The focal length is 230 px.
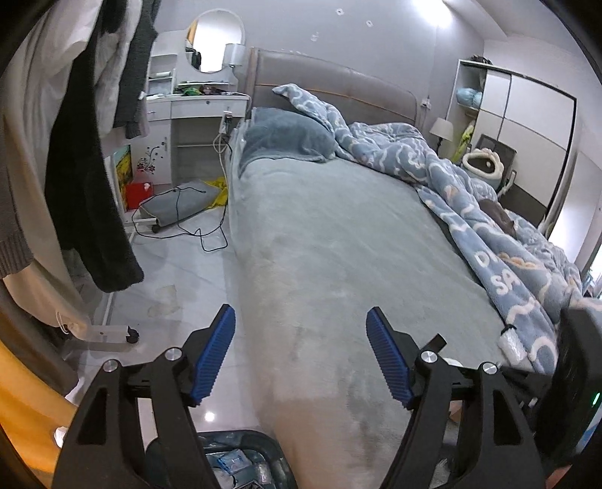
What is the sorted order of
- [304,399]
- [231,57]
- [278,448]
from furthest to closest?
[231,57]
[278,448]
[304,399]

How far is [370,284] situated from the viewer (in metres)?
0.342

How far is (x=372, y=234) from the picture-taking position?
46.8 cm

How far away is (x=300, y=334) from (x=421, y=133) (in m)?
2.440

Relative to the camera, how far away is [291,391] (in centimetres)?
24.5

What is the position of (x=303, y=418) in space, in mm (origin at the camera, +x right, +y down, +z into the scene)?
(5, 191, 211)

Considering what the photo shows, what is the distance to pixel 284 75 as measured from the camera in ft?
4.143

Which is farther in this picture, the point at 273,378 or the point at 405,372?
the point at 273,378

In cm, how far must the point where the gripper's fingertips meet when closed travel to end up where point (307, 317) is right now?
17.4

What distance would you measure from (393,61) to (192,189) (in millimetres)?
2011

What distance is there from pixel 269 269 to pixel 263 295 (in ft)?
0.157

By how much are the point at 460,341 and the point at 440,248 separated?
269 mm

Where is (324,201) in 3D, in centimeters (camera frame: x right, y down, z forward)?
(6.2, -11.8, 56.3)

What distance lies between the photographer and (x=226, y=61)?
3.573 feet

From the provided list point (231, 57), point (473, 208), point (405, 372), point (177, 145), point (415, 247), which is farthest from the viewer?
point (177, 145)

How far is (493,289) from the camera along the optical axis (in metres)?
0.340

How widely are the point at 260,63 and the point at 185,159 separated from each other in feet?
2.971

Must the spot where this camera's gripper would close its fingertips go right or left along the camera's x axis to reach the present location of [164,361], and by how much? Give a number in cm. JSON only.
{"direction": "left", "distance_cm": 4.7}

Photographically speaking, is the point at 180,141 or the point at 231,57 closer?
the point at 231,57

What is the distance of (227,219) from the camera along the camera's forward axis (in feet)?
4.016

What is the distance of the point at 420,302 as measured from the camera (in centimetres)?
32.2

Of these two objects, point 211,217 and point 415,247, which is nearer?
point 415,247

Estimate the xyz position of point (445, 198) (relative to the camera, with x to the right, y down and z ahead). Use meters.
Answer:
(0.479, -0.165, 0.638)

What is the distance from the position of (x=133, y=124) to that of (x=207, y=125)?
0.886 m

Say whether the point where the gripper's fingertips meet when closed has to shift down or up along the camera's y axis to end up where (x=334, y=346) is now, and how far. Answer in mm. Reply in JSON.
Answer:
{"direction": "down", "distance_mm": 81}

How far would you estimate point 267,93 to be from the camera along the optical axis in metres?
1.283

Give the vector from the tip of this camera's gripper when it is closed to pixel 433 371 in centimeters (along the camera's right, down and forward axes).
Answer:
(4.7, 0.7, -6.8)
